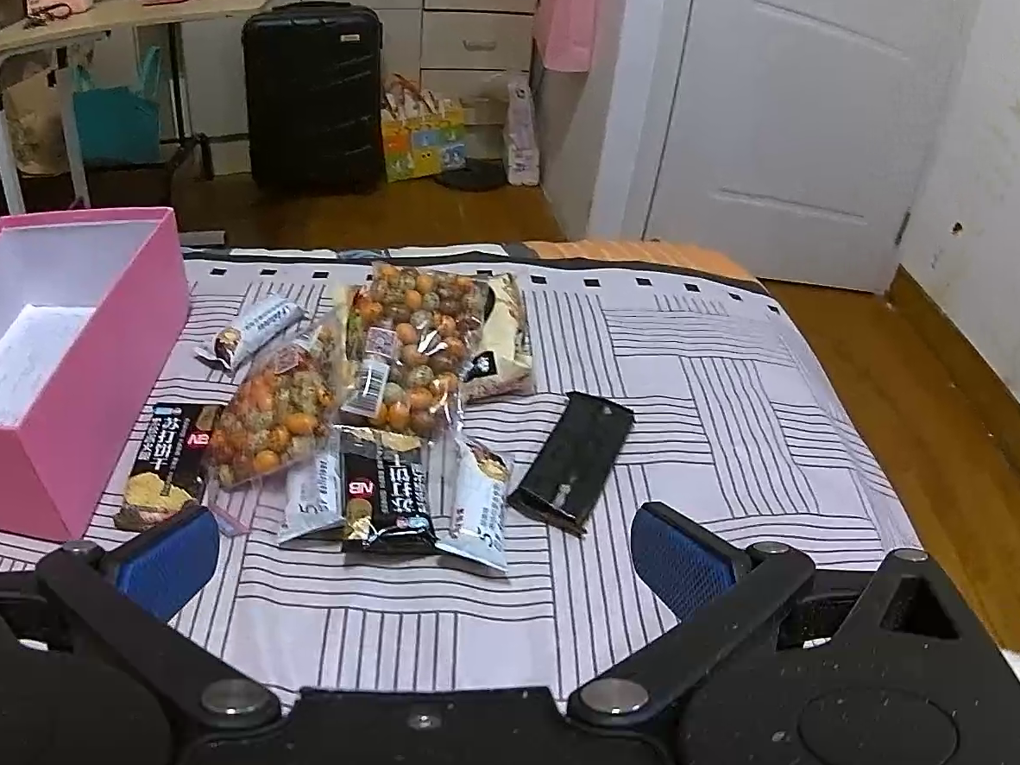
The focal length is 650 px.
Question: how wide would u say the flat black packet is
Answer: Best guess: 5.1 cm.

